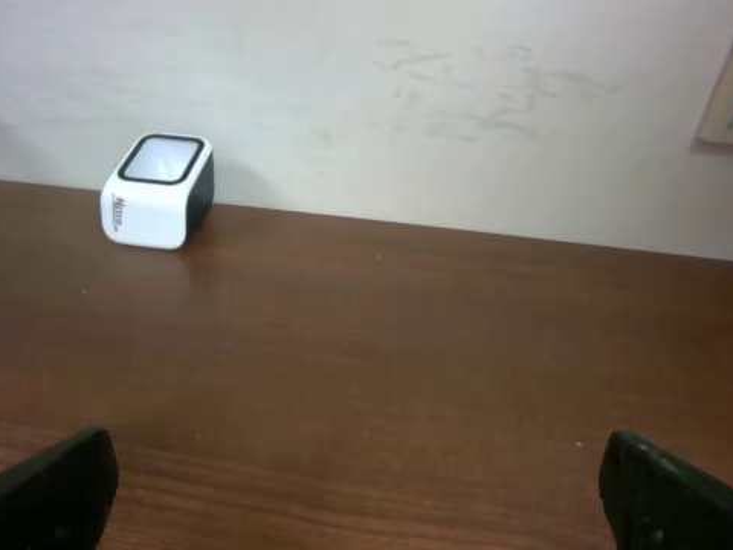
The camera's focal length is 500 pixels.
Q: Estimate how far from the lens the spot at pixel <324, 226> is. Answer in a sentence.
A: The picture puts the spot at pixel <324, 226> at a depth of 60.0 centimetres.
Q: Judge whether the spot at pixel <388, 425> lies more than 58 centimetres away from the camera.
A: no
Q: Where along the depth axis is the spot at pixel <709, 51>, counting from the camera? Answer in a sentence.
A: The spot at pixel <709, 51> has a depth from the camera of 51.6 centimetres.
